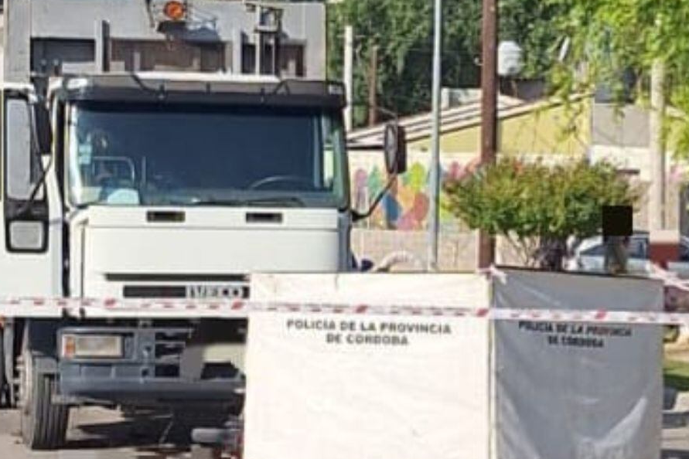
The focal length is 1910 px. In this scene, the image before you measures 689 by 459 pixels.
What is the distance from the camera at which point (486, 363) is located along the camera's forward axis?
11.9m

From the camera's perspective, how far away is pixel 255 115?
13640 millimetres

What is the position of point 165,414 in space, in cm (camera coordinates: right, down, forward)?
(-147, 152, 1558)

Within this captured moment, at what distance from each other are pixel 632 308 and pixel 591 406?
0.72 meters

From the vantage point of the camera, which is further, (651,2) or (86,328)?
(651,2)

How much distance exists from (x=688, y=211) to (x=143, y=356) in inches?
571

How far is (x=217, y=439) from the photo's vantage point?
1330cm

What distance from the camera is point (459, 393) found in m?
12.0

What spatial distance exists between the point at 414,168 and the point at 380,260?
13649 millimetres

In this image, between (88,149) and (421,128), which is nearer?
(88,149)

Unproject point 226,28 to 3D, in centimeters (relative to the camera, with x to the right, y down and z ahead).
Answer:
(-95, -163, 1543)

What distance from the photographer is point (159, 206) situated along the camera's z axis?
13103mm

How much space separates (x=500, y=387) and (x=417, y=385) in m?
0.52

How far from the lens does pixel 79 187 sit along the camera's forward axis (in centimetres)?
1331

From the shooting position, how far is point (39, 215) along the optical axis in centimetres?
1375

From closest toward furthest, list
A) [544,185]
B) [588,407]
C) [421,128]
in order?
[588,407], [544,185], [421,128]

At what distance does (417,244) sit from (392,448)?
30360mm

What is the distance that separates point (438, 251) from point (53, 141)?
21.9 m

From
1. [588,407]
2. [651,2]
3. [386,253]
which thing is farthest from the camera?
[386,253]

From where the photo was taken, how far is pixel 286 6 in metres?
15.8

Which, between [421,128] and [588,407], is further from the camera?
[421,128]

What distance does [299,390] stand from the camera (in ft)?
39.8

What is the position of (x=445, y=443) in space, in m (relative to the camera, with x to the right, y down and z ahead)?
(0.63, 1.34, 11.93)
